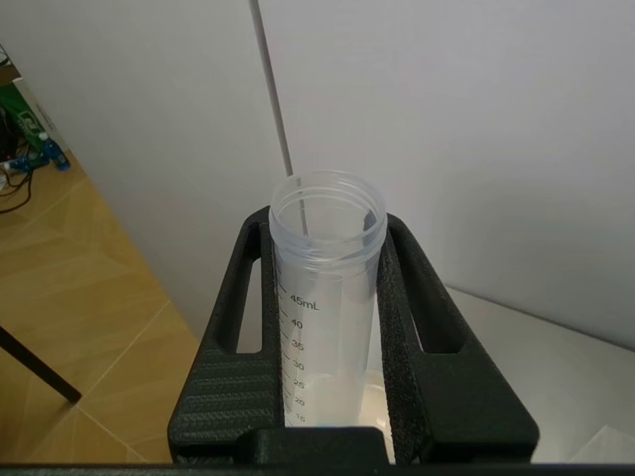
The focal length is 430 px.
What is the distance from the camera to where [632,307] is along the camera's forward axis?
0.947ft

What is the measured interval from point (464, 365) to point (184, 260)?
70.3 centimetres

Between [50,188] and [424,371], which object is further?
[50,188]

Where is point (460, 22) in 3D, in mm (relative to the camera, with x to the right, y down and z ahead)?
(71, -108, 217)

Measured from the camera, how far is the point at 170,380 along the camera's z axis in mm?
1314

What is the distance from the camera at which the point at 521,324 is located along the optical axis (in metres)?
0.332

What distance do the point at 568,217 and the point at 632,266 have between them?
4.8 cm

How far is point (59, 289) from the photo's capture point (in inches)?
64.92

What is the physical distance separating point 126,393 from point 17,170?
172.5 centimetres

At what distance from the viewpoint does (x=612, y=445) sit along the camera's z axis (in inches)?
9.29

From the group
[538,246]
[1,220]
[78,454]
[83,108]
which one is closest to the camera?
[538,246]

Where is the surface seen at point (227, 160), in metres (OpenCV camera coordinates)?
(-0.093, -0.079, 0.429)

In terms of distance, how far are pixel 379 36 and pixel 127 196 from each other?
535 mm

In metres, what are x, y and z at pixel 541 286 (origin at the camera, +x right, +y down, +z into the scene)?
(0.159, 0.035, 0.314)

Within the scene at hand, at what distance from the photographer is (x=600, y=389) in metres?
0.290

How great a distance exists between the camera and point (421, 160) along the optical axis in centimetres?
29.1

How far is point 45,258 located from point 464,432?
210.8 cm

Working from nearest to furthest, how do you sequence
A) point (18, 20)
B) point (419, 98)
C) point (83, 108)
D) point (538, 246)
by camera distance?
point (419, 98) → point (538, 246) → point (18, 20) → point (83, 108)

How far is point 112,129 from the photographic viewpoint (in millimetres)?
516

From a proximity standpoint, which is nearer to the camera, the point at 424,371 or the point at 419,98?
the point at 424,371

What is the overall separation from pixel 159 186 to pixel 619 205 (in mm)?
504

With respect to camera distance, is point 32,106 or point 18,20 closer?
point 18,20

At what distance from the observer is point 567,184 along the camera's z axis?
0.251 m
